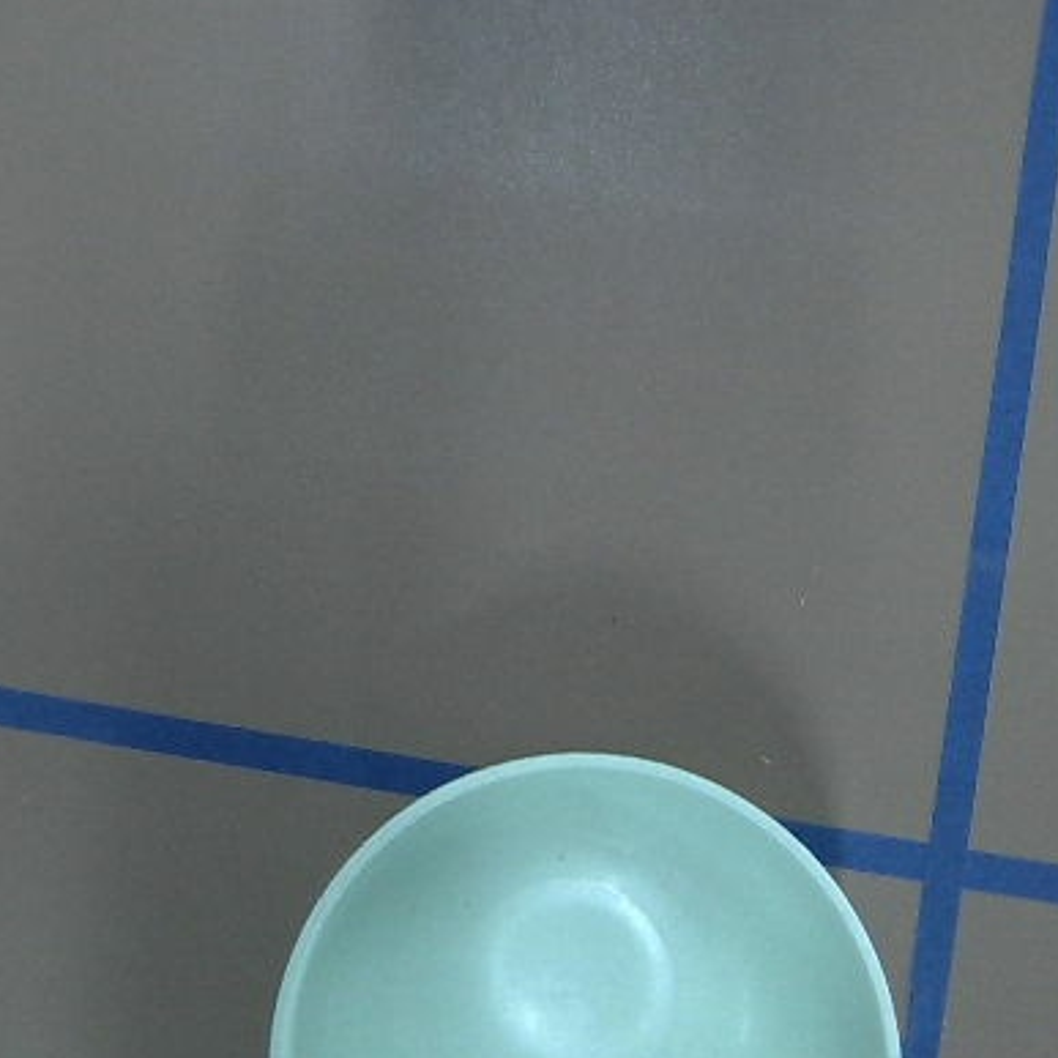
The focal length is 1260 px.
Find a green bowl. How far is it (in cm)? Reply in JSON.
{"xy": [583, 933], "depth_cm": 32.0}
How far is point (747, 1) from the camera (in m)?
0.347
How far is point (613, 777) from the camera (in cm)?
28.1
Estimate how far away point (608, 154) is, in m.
0.343
